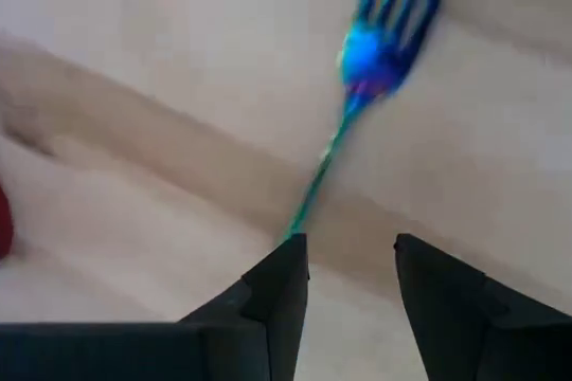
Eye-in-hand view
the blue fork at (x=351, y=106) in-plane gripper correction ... 1 mm left; 42 mm up
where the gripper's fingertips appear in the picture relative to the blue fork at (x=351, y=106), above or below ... below
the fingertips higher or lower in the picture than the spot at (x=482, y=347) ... higher
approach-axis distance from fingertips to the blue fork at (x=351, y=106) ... 23 mm
